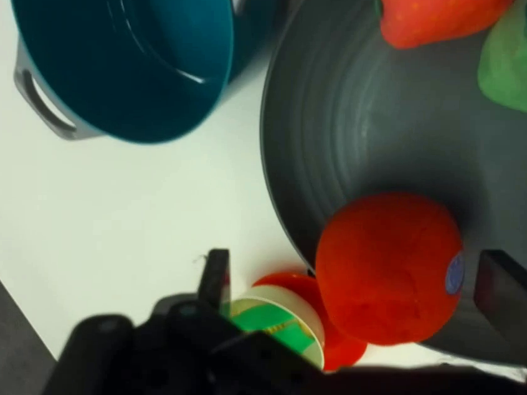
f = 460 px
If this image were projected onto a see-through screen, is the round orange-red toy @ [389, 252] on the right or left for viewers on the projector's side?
right
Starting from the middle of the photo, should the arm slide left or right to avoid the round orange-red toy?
left
